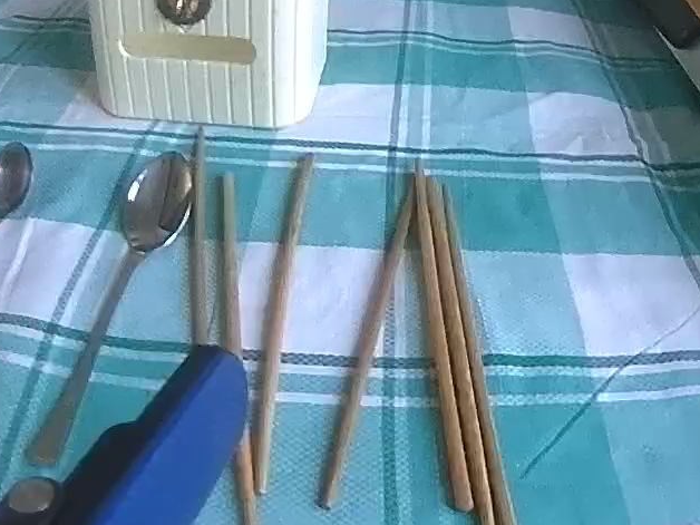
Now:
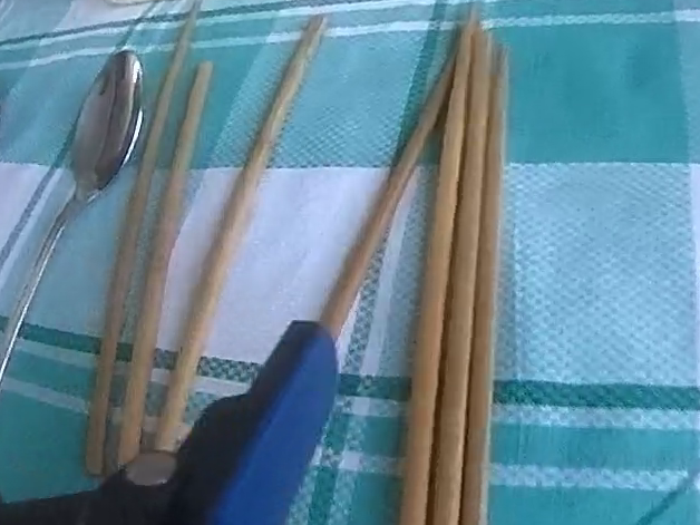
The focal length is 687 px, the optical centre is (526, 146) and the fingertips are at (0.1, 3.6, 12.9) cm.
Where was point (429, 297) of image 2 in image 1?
[432, 316]
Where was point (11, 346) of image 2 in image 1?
[98, 351]
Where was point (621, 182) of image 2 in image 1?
[526, 261]
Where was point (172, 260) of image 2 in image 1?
[239, 296]
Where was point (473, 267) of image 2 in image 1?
[456, 301]
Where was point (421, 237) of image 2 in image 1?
[417, 286]
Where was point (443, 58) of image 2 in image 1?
[402, 190]
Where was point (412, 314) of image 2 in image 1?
[422, 326]
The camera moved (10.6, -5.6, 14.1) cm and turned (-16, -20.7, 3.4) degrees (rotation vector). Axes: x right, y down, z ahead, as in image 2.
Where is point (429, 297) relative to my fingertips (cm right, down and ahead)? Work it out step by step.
In image 1: (432, 316)
Lens distortion: small
Without the rotation = (432, 316) rotated by (16, 20.7, -3.4) degrees = (689, 118)
Shift in x = 689 - 429 = 260 px
Pixels from centre = 689 - 526 = 163 px
Depth = (focal length * move right - pixels from centre * move ahead) / shift = (687 * 10.6 - 163 * 14.1) / 260 = (7282.2 - 2298.3) / 260 = 4983.9 / 260 = 19.2 cm
Right of the camera = (x - centre x) * depth / focal length = (429 - 526) * 19.2 / 687 = -2.7 cm
Down from the camera = (y - centre y) * depth / focal length = (297 - 146) * 19.2 / 687 = 4.2 cm
Offset = (right, down, depth) - fingertips = (-2.7, 4.2, 19.2) - (0.1, 3.6, 12.9) = (-2.8, 0.6, 6.3) cm
If I closed now, would that point be between the fingertips? no
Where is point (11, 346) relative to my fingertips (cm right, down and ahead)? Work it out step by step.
In image 1: (98, 351)
Lens distortion: too large to triangulate
Depth ~ 19.6 cm
Right of the camera ~ -19.3 cm
Down from the camera ~ 7.5 cm
Offset = (right, down, depth) - fingertips = (-19.3, 7.5, 19.6) - (0.1, 3.6, 12.9) = (-19.4, 3.9, 6.7) cm
If I closed now, would that point be between the fingertips? no
